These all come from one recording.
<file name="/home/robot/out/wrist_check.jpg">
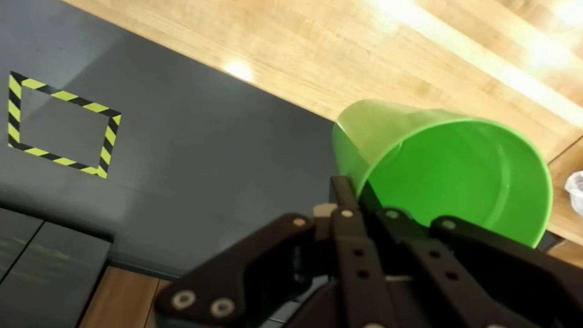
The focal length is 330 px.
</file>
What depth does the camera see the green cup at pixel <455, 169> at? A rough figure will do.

0.2m

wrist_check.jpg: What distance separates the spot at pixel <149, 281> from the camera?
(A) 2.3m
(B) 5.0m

(A)

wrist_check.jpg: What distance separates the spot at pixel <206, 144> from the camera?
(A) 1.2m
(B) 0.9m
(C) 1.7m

(C)

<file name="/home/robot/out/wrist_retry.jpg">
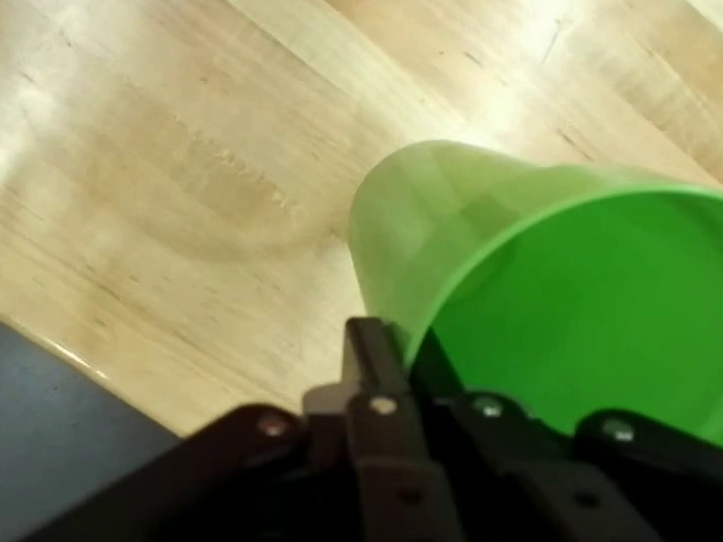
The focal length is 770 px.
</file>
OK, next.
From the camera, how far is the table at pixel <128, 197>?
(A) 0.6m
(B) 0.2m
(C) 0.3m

(C)

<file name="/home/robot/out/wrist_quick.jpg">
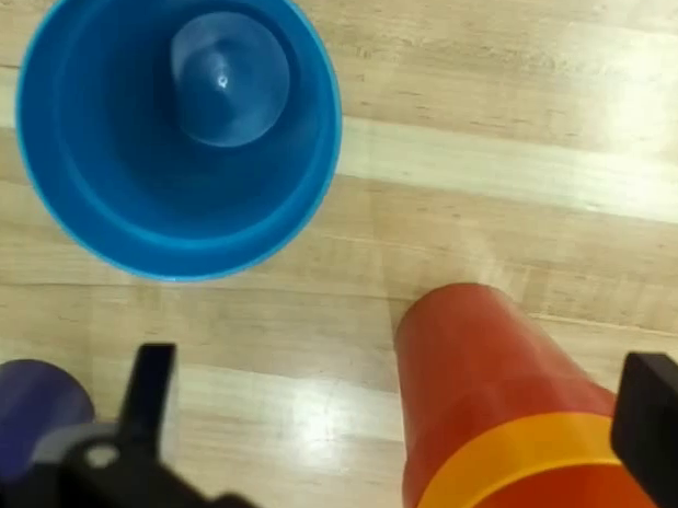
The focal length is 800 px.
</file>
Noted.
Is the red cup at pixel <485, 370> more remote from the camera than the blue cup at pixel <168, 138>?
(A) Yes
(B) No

(B)

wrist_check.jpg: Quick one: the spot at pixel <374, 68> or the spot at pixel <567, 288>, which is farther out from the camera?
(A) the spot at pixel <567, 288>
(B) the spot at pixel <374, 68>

(B)

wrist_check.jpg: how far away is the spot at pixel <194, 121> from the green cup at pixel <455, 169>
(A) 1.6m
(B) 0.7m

(A)

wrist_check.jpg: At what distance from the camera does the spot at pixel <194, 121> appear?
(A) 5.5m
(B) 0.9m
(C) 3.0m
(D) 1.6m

(D)

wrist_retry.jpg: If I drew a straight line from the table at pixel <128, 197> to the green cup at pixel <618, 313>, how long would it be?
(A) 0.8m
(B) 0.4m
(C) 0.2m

(C)

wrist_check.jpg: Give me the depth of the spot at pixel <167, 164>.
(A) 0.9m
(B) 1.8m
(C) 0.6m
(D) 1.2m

(B)

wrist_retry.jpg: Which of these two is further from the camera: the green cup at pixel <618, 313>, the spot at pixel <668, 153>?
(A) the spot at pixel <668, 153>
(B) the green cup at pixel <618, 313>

(A)

